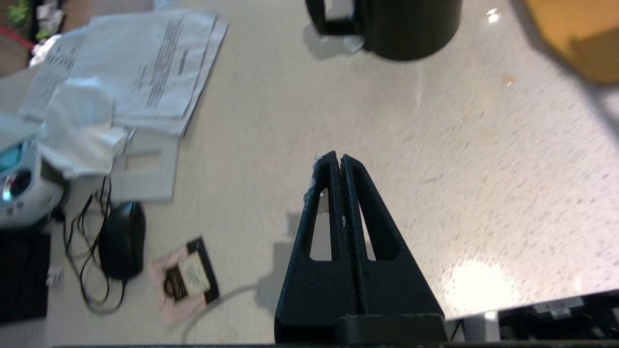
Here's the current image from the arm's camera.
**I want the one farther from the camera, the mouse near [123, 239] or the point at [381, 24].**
The mouse near [123, 239]

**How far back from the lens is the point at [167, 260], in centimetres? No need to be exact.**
Approximately 46 centimetres

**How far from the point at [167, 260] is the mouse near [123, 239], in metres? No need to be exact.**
Approximately 0.08 metres

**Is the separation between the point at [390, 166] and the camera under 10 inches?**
No

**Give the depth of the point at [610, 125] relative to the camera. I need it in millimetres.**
Approximately 335 millimetres

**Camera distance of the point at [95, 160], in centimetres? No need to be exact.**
Approximately 54 centimetres

